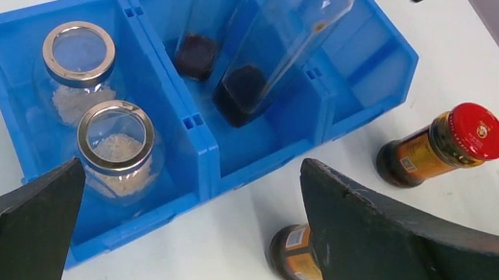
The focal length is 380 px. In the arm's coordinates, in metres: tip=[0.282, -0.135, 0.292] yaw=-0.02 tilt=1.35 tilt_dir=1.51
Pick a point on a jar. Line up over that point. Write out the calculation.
Jar: pixel (118, 140)
Going straight down, the gripper lands at: (137, 257)
Offset right in the picture: about -0.030 m
Offset up in the picture: about 0.087 m
Picture right, in the arm's axes = (cos(yaw), sin(yaw)) = (cos(-0.02), sin(-0.02)) = (1.000, -0.020)
Picture up, in the arm's axes = (-sin(yaw), cos(yaw)) = (0.020, 1.000)
Move = offset right * picture right + offset up * picture up = -0.030 * (1.000, -0.020) + 0.087 * (0.020, 1.000) = (-0.028, 0.088) m
Target = tip + move = (0.282, -0.135) + (-0.028, 0.088) = (0.254, -0.047) m
Distance to move = sqrt((-0.028)^2 + 0.088^2) = 0.092 m
Lined up before the move (within 0.02 m)? 0.092 >= 0.02, so no
